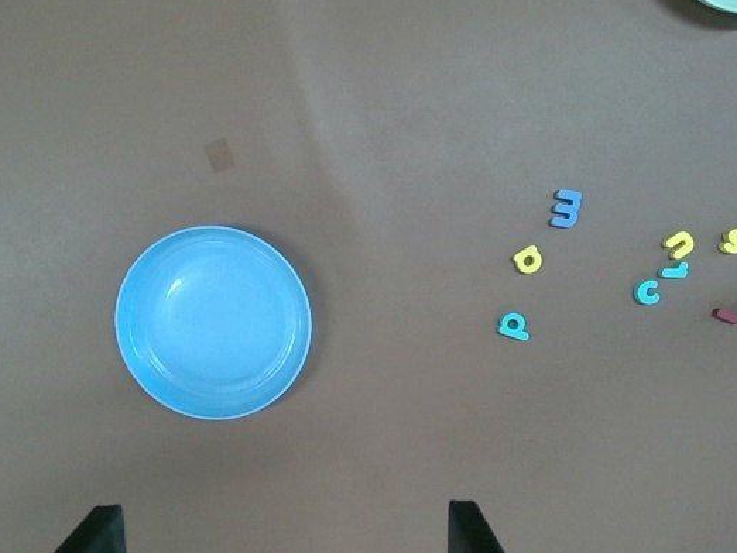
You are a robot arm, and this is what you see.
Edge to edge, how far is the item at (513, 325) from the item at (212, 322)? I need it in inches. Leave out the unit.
8
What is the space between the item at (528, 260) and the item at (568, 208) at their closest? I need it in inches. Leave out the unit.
1
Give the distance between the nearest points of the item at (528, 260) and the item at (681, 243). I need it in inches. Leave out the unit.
5
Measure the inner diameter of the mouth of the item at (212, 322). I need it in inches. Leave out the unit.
7
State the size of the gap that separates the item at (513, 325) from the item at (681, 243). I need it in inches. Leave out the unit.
6
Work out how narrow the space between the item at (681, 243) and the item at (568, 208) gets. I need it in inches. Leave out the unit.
4
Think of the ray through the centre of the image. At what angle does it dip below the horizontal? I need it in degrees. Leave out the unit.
84
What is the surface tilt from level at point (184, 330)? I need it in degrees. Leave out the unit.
2
